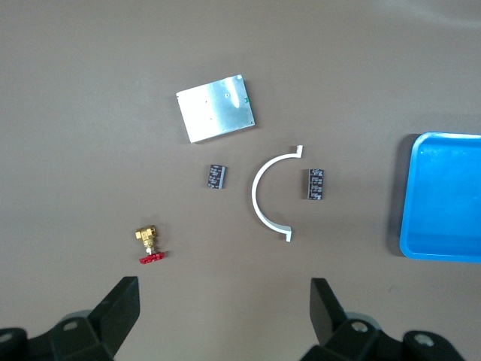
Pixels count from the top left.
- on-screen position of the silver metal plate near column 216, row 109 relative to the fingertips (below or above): above
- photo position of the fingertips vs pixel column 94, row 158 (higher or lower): lower
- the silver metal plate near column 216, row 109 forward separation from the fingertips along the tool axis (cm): 41.2
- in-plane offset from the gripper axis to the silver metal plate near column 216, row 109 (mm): left by 42, then up by 169
